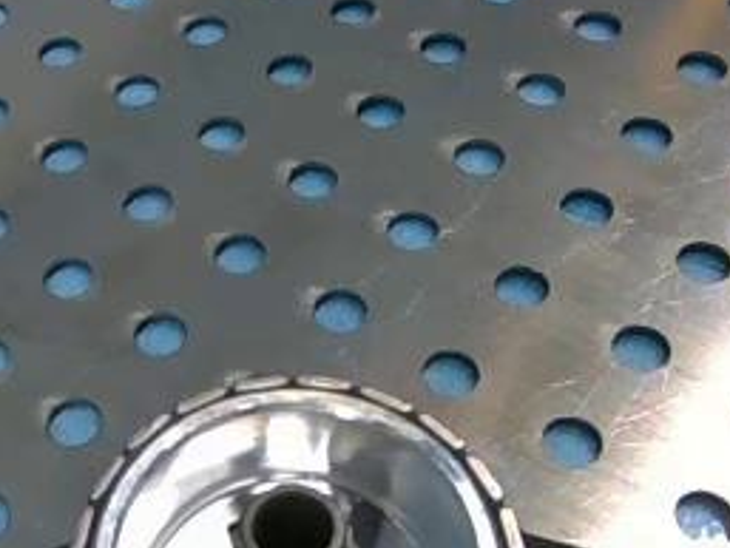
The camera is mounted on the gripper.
<question>How far away from the viewer does pixel (x=242, y=546) sit?</question>
<answer>87 mm</answer>
<question>In this picture, how far from the camera is pixel (x=512, y=58)?</question>
<answer>173 mm</answer>
<question>Tell me the distance from the viewpoint to pixel (x=271, y=506).</question>
<answer>91 mm</answer>
<question>Which object, pixel (x=558, y=347) or pixel (x=160, y=433), has more distance to the camera?</question>
<answer>pixel (x=558, y=347)</answer>
<question>distance from camera to pixel (x=359, y=214)?</question>
<answer>153 mm</answer>
